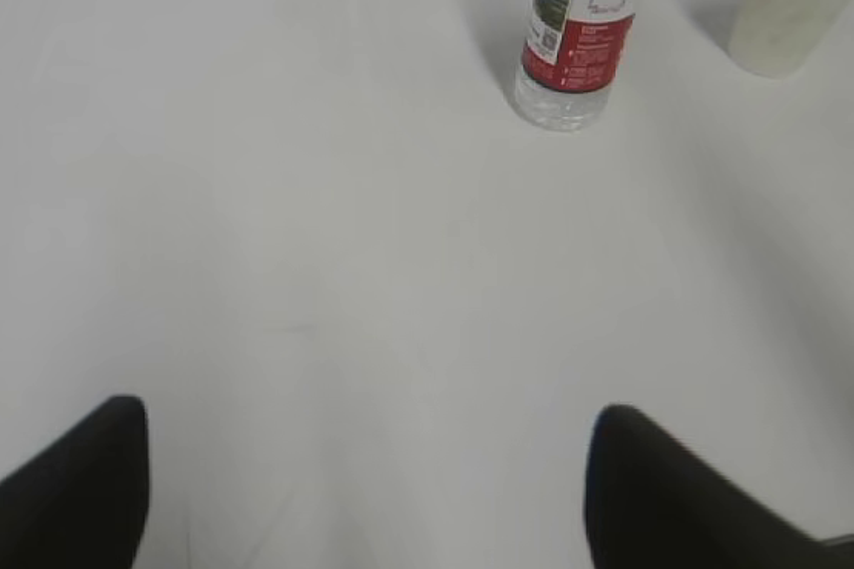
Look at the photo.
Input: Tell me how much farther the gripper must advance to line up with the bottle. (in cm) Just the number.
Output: 35.7
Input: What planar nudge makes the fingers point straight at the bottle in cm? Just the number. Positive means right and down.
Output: [11.9, -4.4]
